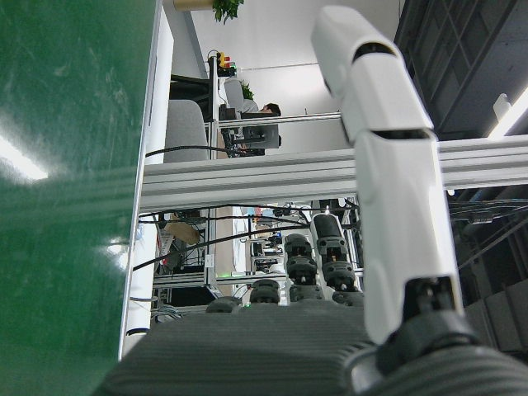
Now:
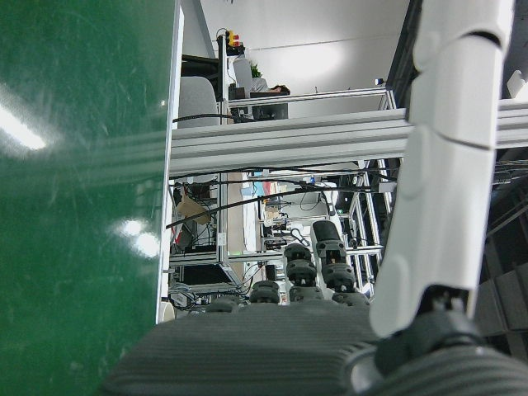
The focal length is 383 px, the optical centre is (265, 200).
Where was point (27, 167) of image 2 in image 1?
out of view
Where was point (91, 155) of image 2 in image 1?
[36, 225]
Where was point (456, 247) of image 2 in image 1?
moved
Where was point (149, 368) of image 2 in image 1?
on the gripper
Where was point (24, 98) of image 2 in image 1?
out of view
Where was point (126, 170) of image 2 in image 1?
[82, 230]
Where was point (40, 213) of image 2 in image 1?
out of view
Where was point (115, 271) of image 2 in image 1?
[62, 344]
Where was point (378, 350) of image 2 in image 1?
on the gripper
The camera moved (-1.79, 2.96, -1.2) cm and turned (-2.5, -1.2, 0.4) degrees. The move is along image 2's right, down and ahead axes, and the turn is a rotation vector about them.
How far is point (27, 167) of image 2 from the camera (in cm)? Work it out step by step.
In image 1: out of view, so can't triangulate
Depth ≈ 15.4 cm
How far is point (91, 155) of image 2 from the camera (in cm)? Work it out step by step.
In image 1: (36, 225)
Lens distortion: small
Corrected for the turn = (36, 225) rotated by (2.5, 1.2, -0.4) degrees = (47, 210)
Shift in y = 210 − 155 = 55 px
Pixels from centre = 210 − 200 = 10 px
Depth = (focal length × move down − pixels from centre × move ahead) / shift = (383 × 2.96 − 10 × (-1.2)) / 55 = (1133.68 − (-12)) / 55 = 1145.68 / 55 = 20.8 cm
